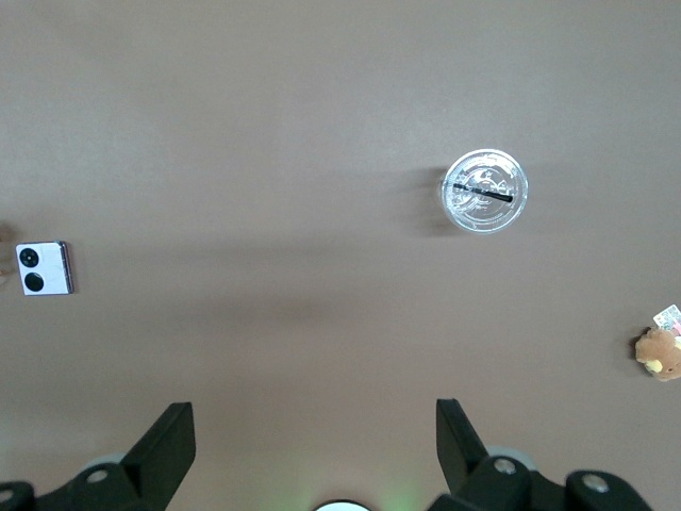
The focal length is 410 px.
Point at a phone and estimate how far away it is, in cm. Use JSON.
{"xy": [44, 260], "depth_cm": 64.6}
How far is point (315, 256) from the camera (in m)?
0.643
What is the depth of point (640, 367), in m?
0.643
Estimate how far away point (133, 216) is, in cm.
65.0
